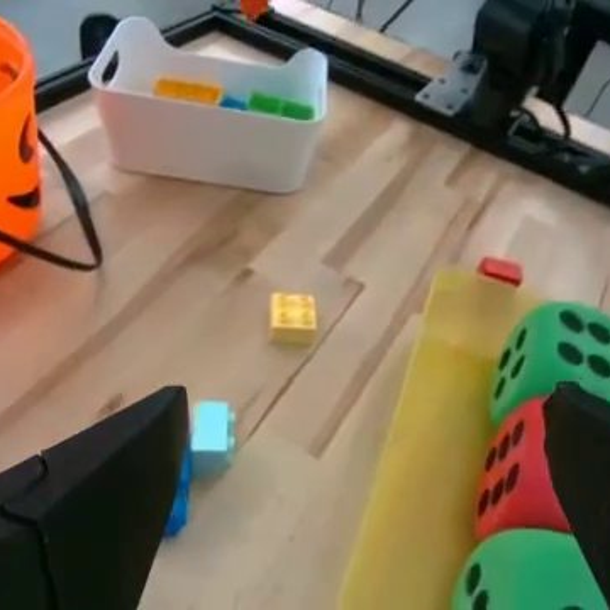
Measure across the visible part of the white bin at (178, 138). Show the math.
Physical span ≈ 18.3 cm
Opposite edges: (94, 86), (320, 129)
Span in the image = √((320 - 94)² + (129 - 86)²) = 230 px
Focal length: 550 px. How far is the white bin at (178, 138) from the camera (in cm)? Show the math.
Distance from the camera = focal length × physical span / span in the image = 550 × 18.3 / 230 = 43.8 cm
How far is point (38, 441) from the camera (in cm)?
32.4
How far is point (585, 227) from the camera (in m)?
0.56
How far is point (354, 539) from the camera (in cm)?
31.8
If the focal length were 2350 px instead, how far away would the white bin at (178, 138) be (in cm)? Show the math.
Distance from the camera = focal length × physical span / span in the image = 2350 × 18.3 / 230 = 187.0 cm
